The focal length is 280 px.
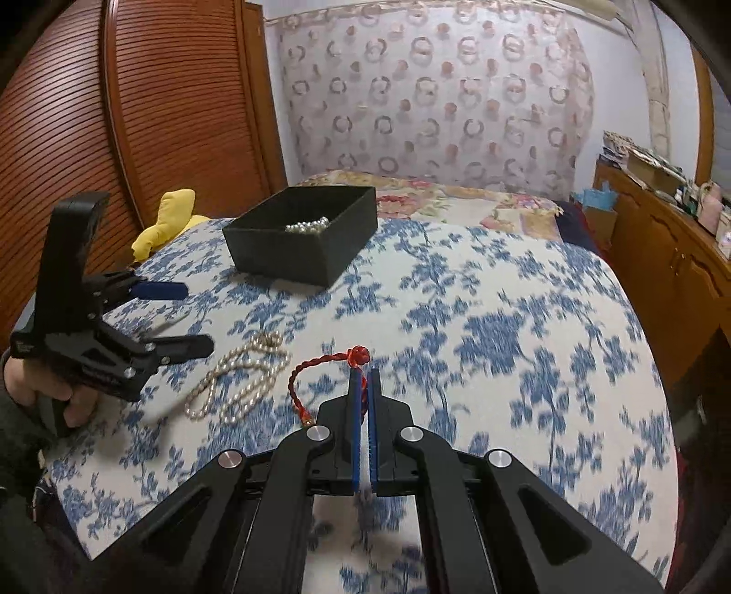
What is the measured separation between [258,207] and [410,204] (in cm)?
94.0

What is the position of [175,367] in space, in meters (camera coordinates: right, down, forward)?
(-0.165, 0.051, 0.202)

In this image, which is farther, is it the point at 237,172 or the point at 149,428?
the point at 237,172

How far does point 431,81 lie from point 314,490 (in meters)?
2.155

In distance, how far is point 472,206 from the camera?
1089mm

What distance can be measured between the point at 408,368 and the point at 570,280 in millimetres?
204

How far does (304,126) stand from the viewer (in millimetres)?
1911

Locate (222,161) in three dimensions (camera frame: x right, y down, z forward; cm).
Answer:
(-61.7, -64.2, 99.5)

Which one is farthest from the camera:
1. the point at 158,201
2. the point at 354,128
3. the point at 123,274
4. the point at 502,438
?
the point at 354,128

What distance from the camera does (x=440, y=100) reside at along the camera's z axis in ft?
4.924

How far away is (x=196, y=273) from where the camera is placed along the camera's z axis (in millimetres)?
315

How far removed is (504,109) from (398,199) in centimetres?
119.5

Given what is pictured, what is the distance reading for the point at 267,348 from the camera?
208 millimetres

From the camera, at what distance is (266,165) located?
1271 mm

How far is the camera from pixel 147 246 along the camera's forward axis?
1.786 ft

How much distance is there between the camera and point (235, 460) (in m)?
0.065

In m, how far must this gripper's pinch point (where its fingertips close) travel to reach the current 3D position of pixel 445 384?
0.068

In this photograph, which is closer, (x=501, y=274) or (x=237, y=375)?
(x=237, y=375)

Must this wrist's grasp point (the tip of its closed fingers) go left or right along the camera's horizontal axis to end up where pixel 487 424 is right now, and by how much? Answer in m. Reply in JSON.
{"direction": "right", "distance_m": 0.072}

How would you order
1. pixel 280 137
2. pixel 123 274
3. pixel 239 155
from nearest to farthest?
pixel 123 274, pixel 239 155, pixel 280 137

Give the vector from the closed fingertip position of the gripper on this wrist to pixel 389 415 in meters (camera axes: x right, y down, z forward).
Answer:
(0.007, 0.000, -0.039)

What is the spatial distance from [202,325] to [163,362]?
0.335 feet

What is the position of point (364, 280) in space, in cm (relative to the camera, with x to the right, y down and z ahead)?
(0.1, -2.6, 26.4)

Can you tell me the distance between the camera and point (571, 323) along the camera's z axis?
0.638ft

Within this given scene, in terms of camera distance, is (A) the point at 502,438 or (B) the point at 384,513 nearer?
(B) the point at 384,513

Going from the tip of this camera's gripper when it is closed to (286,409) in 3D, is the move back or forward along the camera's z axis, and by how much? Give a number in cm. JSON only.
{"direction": "forward", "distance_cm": 4.0}

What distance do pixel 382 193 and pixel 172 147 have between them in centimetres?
95.2
